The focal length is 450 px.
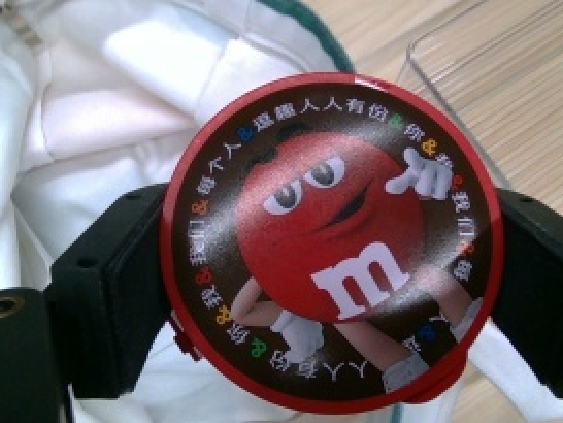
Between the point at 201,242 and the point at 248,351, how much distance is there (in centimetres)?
2.0

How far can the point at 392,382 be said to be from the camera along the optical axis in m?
0.072

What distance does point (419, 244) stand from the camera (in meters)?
0.074

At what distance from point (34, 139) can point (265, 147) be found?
0.723 ft

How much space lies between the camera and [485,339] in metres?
0.178

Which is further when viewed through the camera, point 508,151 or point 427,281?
point 508,151

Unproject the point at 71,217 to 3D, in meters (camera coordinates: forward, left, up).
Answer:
(0.270, 0.125, -0.004)

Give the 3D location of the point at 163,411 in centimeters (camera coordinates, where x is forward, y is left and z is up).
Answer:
(22.5, 5.9, -10.1)

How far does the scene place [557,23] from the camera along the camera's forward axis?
0.992ft

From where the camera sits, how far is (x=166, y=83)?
24.8 centimetres

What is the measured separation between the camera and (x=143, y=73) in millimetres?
251

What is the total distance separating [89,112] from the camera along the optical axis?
26.1cm

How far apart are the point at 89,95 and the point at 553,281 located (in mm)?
263

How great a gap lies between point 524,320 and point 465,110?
241 millimetres

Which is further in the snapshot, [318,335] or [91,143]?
[91,143]

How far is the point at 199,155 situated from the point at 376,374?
4.7 centimetres

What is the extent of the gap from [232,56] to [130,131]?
0.243 feet

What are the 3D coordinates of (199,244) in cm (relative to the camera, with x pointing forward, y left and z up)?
(7.7, 1.4, -0.6)

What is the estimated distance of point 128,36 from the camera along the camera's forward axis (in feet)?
0.824

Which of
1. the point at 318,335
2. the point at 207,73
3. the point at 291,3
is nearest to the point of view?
the point at 318,335

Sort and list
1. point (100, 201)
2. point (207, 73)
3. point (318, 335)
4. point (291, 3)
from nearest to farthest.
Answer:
point (318, 335) → point (291, 3) → point (207, 73) → point (100, 201)

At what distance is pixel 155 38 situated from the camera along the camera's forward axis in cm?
25.0
